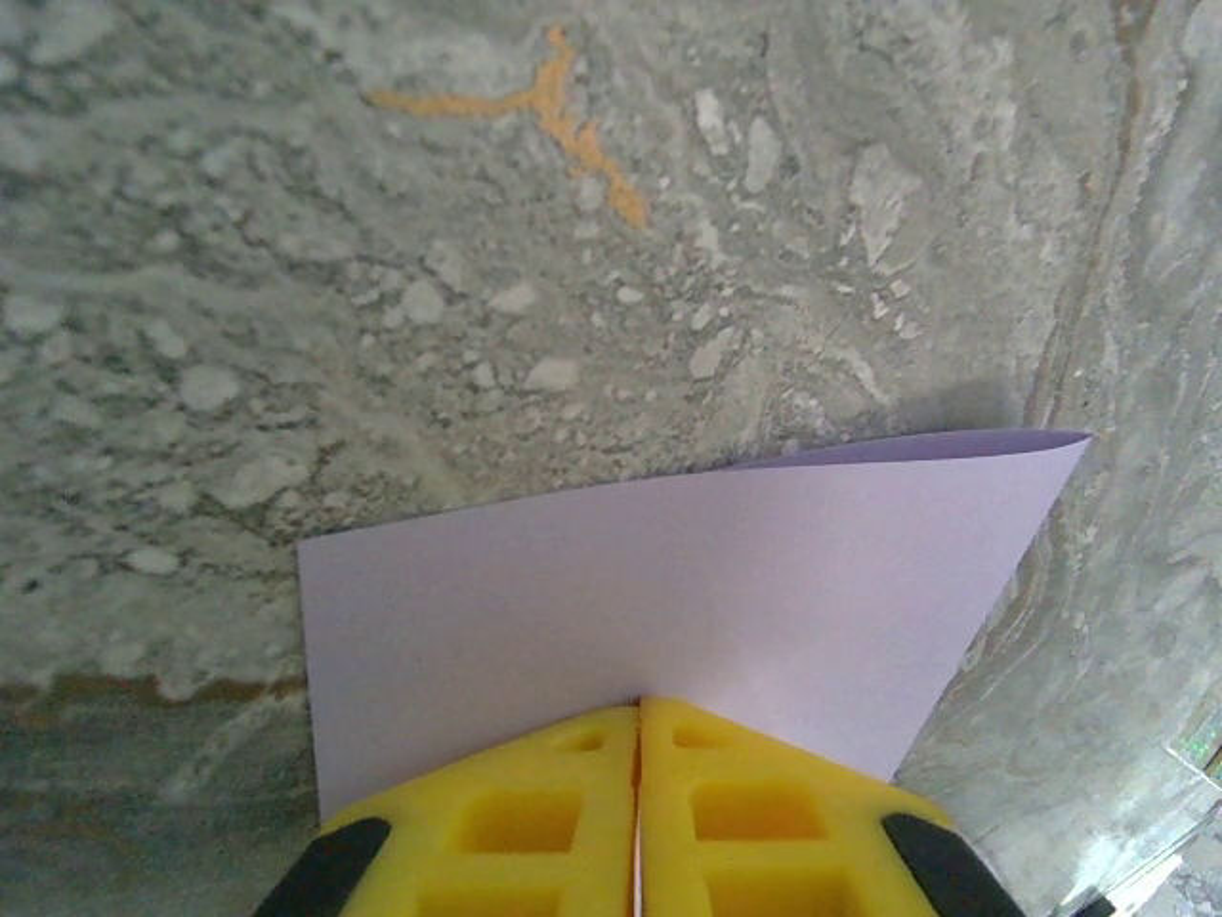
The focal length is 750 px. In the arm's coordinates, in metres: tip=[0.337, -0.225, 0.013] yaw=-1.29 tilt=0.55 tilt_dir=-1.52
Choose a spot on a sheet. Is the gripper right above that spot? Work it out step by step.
Sheet: at (669, 562)
Where the gripper would land: (628, 738)
Error right in the image ≈ 0.004 m
Error up in the image ≈ 0.028 m
Image right, in the arm's axes = (cos(yaw), sin(yaw)) = (cos(-1.29), sin(-1.29)) = (0.277, -0.961)
Image up, in the arm's axes = (-sin(yaw), cos(yaw)) = (0.961, 0.277)
Move = error right × image right + error up × image up = 0.004 × (0.277, -0.961) + 0.028 × (0.961, 0.277) = (0.028, 0.004) m
Target = tip + move = (0.337, -0.225) + (0.028, 0.004) = (0.365, -0.221) m
Length of the move = √(0.028² + 0.004²) = 0.028 m
Lined up (within 0.02 m)? 0.028 ≥ 0.02, so no
